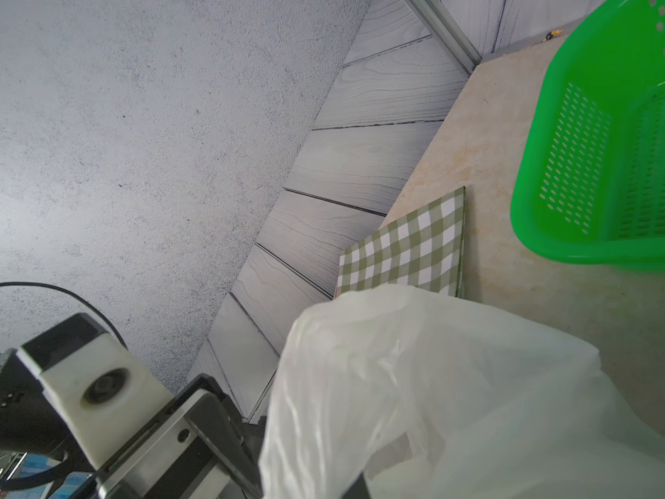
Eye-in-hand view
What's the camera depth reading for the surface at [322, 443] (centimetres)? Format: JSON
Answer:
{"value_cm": 8.5}
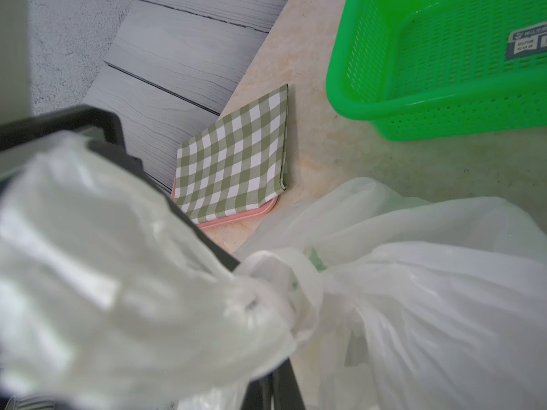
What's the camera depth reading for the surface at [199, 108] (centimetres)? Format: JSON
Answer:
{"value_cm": 57.7}
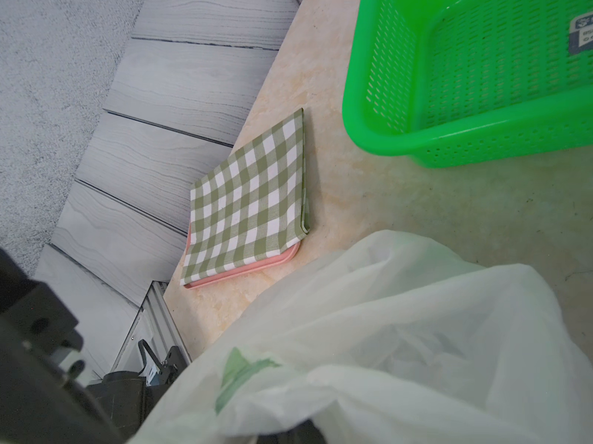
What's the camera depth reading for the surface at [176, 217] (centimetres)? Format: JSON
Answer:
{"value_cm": 56.9}
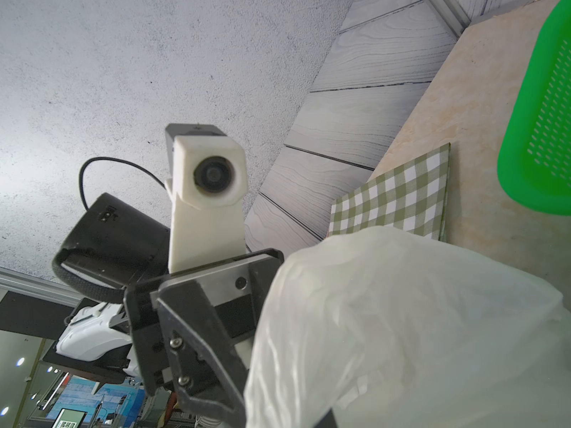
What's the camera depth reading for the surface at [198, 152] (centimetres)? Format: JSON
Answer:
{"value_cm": 12.5}
